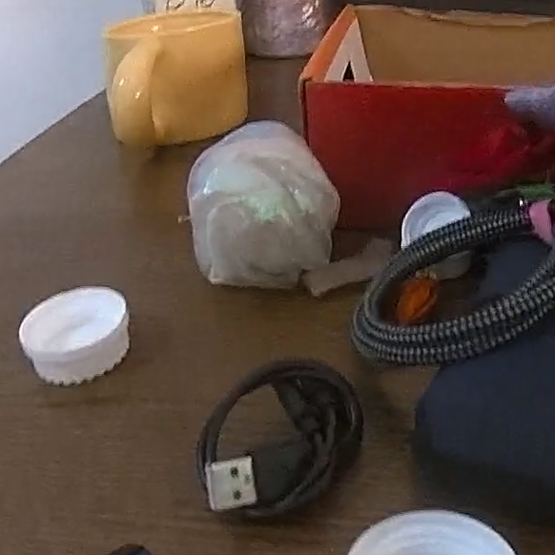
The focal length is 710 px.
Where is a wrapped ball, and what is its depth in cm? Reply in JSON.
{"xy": [258, 203], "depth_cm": 24.9}
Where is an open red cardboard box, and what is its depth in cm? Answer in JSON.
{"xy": [401, 134], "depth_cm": 29.4}
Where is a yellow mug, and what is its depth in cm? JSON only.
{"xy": [174, 73], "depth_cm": 40.3}
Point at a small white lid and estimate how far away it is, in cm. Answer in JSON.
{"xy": [73, 335], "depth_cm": 23.6}
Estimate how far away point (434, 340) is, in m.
0.207
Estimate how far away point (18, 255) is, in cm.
32.2
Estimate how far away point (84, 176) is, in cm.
39.9
